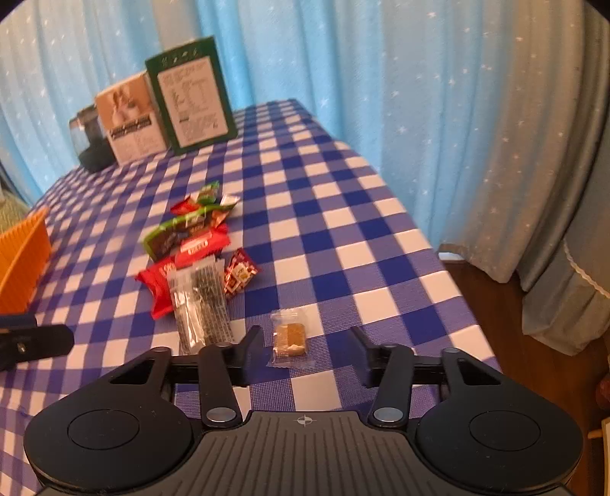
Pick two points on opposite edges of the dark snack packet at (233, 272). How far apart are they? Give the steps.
True span ≈ 2.2 cm
Endpoints: (227, 266), (246, 284)
Span in pixels = √((246 − 227)² + (284 − 266)²) = 26 px
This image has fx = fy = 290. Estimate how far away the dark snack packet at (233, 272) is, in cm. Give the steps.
Distance from the camera = focal length × true span ÷ span in pixels = 290 × 2.2 ÷ 26 = 24.5 cm
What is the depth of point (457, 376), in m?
0.07
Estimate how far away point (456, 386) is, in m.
0.06
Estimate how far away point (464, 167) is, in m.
0.82
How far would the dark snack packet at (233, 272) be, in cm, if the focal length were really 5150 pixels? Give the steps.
Distance from the camera = focal length × true span ÷ span in pixels = 5150 × 2.2 ÷ 26 = 435.8 cm
